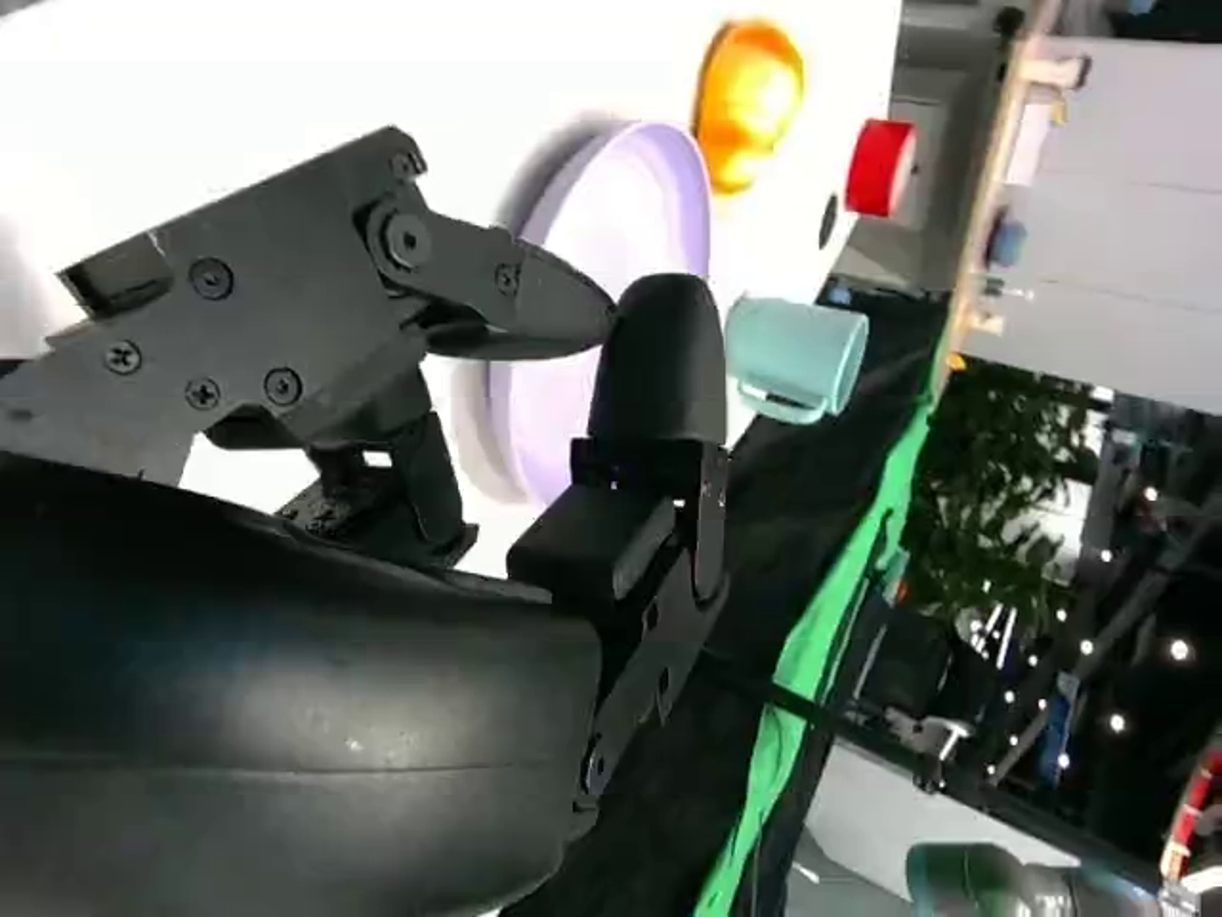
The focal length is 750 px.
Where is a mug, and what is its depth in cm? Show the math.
Location: (797, 362)
Endpoints: (780, 420), (801, 304)
Size in pixels = sqrt((801 - 780)^2 + (420 - 304)^2) = 118 px
Real size ≈ 9.2 cm
Depth = focal length * real size / size in pixels = 750 * 9.2 / 118 = 58.5 cm
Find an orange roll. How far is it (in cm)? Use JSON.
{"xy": [749, 96], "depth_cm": 41.8}
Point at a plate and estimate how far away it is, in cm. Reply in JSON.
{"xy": [623, 220], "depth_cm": 38.4}
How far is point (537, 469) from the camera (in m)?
0.372
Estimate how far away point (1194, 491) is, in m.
4.600
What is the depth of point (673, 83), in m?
0.393
